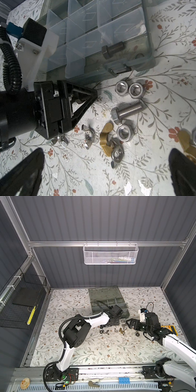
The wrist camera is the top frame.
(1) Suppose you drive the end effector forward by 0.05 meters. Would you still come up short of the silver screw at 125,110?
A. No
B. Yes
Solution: B
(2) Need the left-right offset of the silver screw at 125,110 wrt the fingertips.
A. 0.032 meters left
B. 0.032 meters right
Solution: B
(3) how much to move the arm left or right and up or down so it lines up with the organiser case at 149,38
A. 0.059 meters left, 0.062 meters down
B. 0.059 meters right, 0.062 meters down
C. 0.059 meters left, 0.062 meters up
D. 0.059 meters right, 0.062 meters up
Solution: D
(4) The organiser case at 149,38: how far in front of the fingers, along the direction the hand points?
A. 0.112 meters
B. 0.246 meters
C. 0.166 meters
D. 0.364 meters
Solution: A
